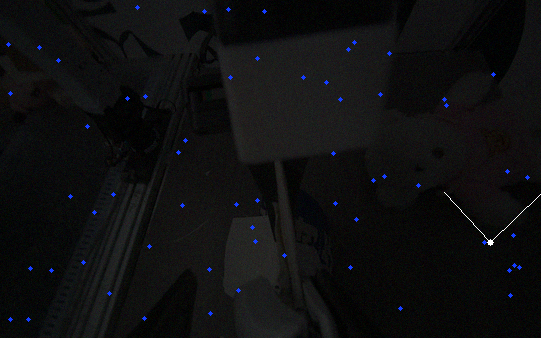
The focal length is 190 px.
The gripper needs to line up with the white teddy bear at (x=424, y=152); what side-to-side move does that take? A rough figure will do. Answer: right 23 cm
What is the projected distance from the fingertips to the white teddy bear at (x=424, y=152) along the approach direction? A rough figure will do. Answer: approximately 19 cm
